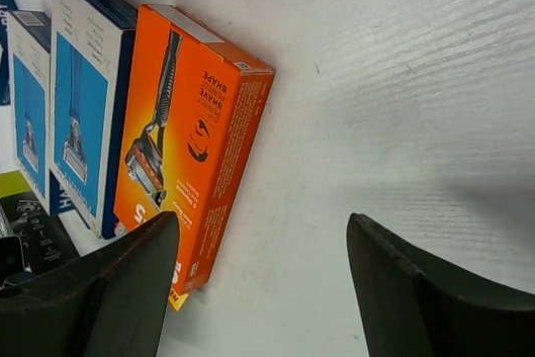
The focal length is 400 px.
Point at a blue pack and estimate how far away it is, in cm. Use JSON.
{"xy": [29, 27], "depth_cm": 37.3}
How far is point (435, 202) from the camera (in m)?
0.164
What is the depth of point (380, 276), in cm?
10.5
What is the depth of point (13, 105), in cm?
44.8
